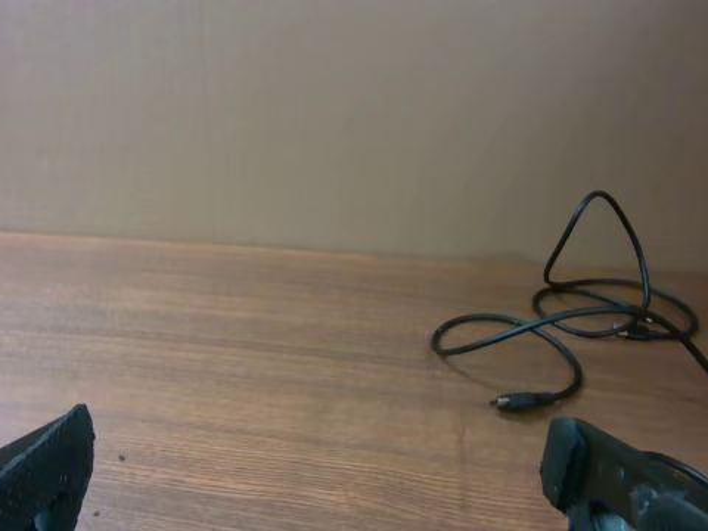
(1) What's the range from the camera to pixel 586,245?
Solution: 61.6 centimetres or so.
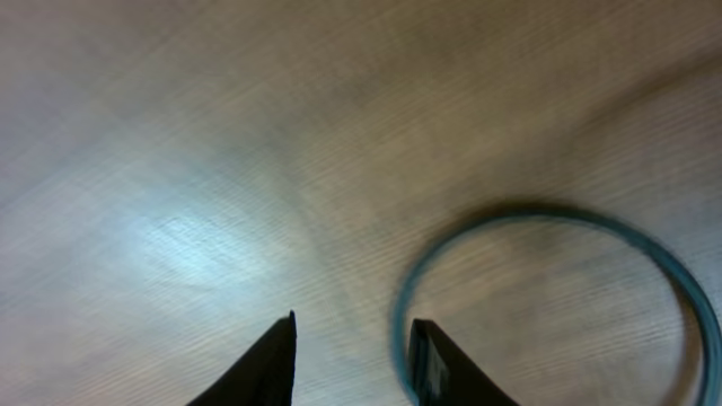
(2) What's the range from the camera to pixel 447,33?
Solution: 15.3 centimetres or so.
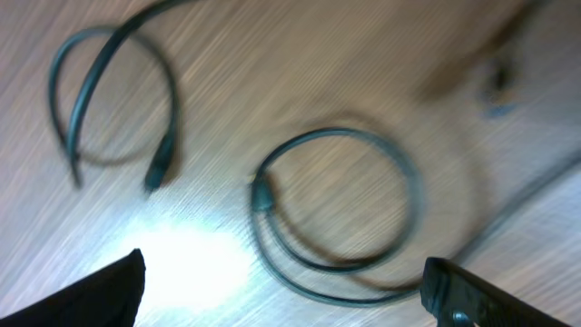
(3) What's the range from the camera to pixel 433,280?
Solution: 9.2 centimetres or so.
